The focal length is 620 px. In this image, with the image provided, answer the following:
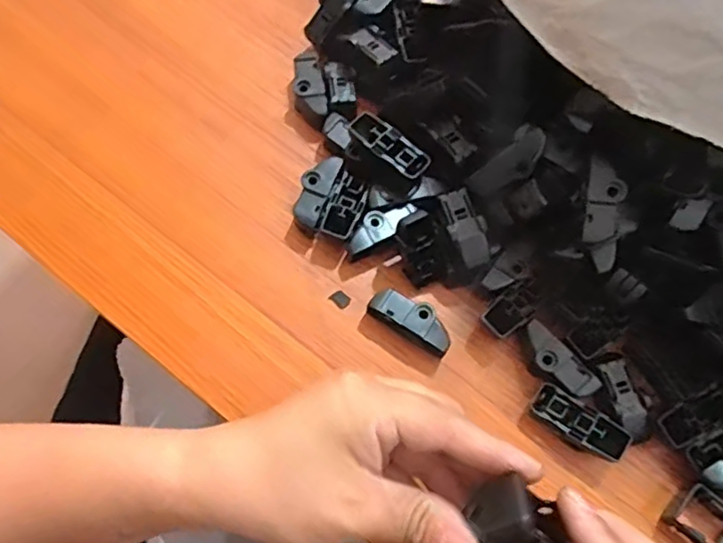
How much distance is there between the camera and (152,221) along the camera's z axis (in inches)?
13.38

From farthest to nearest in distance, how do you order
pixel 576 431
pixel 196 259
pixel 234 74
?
pixel 234 74 > pixel 196 259 > pixel 576 431

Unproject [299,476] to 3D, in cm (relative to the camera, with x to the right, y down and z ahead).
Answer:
(-2.3, 7.5, 22.6)

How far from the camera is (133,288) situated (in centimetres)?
33.2

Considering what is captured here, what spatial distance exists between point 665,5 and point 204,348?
0.860ft

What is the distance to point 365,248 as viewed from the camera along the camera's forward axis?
0.328 m

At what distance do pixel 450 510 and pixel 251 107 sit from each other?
0.857 feet

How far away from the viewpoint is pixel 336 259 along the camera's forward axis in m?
0.345

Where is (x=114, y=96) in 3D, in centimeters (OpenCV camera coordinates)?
(-15.0, -10.6, 36.7)

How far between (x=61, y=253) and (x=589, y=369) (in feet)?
0.939

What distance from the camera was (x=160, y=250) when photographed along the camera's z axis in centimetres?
33.8

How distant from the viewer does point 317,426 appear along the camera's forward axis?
23.0cm

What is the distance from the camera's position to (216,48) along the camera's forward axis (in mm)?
399

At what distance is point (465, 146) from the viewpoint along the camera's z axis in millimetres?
333

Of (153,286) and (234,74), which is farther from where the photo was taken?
(234,74)

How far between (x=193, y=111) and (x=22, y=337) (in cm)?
75.4

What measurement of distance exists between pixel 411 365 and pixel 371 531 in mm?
113

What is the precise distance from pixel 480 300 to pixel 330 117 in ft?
0.438

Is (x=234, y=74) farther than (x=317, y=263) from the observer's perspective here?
Yes

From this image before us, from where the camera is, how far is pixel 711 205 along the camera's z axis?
31.5 cm

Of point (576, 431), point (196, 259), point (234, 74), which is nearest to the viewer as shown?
point (576, 431)

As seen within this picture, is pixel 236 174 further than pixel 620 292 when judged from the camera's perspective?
Yes

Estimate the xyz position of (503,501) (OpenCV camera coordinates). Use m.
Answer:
(0.050, 0.082, 0.224)
